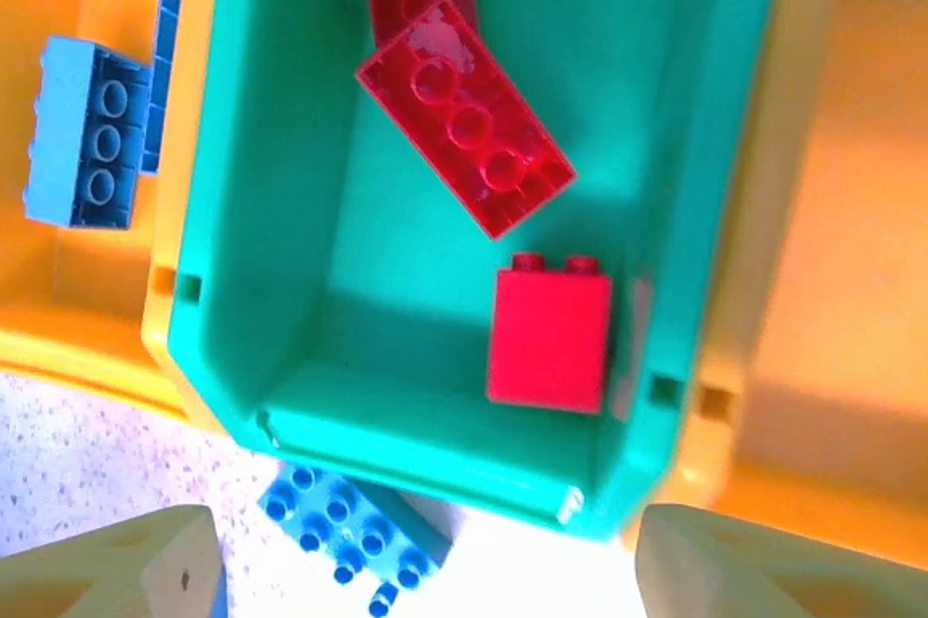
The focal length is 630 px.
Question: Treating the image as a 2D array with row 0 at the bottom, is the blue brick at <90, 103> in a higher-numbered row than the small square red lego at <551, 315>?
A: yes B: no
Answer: A: yes

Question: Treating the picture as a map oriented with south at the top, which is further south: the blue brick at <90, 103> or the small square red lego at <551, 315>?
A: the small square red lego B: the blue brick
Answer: B: the blue brick

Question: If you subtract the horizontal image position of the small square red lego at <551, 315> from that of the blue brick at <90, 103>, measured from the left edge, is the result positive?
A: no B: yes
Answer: A: no

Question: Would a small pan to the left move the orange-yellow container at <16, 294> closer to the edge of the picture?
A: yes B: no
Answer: B: no

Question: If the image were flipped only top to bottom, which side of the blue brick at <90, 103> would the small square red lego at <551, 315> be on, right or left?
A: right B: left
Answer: A: right

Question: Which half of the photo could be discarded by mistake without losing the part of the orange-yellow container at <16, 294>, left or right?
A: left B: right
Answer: B: right

